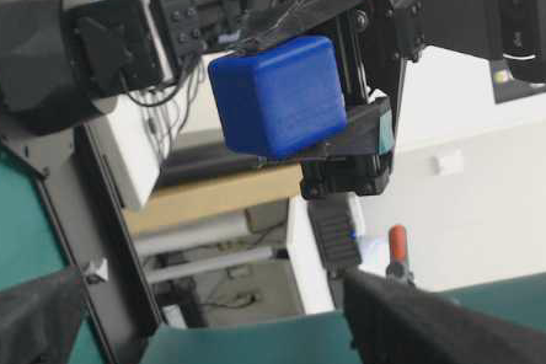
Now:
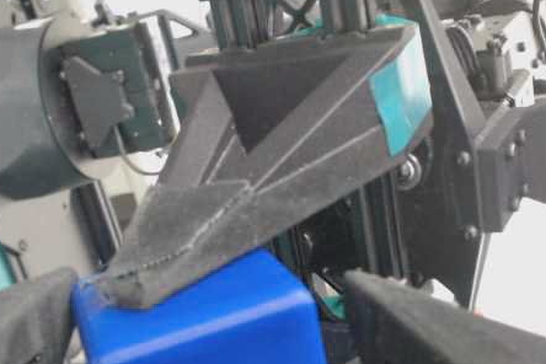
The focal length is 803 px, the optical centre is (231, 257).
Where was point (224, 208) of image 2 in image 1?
[288, 11]
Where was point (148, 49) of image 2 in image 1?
[141, 9]
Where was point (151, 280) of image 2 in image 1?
[262, 40]
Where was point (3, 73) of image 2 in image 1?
[32, 30]
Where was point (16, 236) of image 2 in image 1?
[42, 164]
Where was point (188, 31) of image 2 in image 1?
out of view
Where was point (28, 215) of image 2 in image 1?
[48, 148]
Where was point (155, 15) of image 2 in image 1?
out of view
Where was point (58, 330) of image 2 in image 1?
on the gripper
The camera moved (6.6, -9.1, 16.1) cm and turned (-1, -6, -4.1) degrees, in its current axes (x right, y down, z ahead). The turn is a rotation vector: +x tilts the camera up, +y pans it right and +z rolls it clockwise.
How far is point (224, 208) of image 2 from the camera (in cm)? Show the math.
In image 1: (288, 11)
Lens distortion: small
With the camera's turn undone = (288, 11) rotated by (1, 6, 4.1) degrees = (392, 0)
Disparity in y = 0 − 208 = -208 px
Pixels from centre = 0 − 257 = -257 px
Depth = (focal length × move down − pixels from centre × move ahead) / disparity = (803 × (-9.1) − (-257) × 16.1) / (-208) = (-7307.3 − (-4137.7)) / (-208) = -3169.6 / (-208) = 15.2 cm
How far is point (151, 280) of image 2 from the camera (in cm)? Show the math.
In image 1: (262, 40)
Lens distortion: small
With the camera's turn undone = (262, 40) rotated by (1, 6, 4.1) degrees = (363, 28)
Disparity in y = 28 − 280 = -252 px
Pixels from centre = 28 − 257 = -229 px
Depth = (focal length × move down − pixels from centre × move ahead) / disparity = (803 × (-9.1) − (-229) × 16.1) / (-252) = (-7307.3 − (-3686.9)) / (-252) = -3620.4 / (-252) = 14.4 cm
